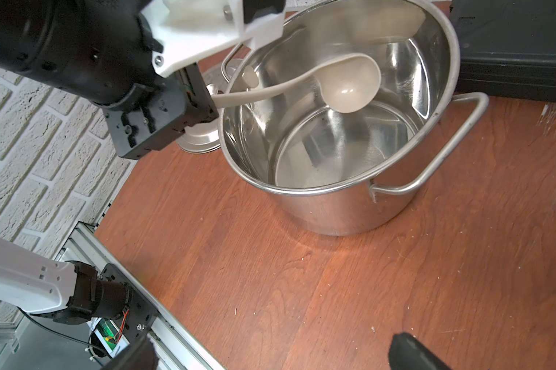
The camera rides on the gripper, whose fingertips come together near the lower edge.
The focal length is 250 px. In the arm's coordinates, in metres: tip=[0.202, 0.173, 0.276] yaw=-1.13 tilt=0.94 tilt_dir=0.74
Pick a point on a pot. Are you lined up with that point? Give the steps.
Pot: at (334, 215)
Where the gripper would land if lowered straight down: (352, 333)
Error right in the picture: about 0.003 m
Error up in the picture: about 0.121 m
Picture right, in the arm's axes = (cos(yaw), sin(yaw)) = (cos(-1.13), sin(-1.13)) = (0.427, -0.904)
Picture up, in the arm's axes = (-sin(yaw), cos(yaw)) = (0.904, 0.427)
Move = error right * picture right + error up * picture up = 0.003 * (0.427, -0.904) + 0.121 * (0.904, 0.427) = (0.111, 0.049) m
Goal = tip + move = (0.202, 0.173) + (0.111, 0.049) = (0.313, 0.222) m
Length of the move = sqrt(0.111^2 + 0.049^2) = 0.121 m
Lined up (within 0.02 m)? 0.121 >= 0.02, so no
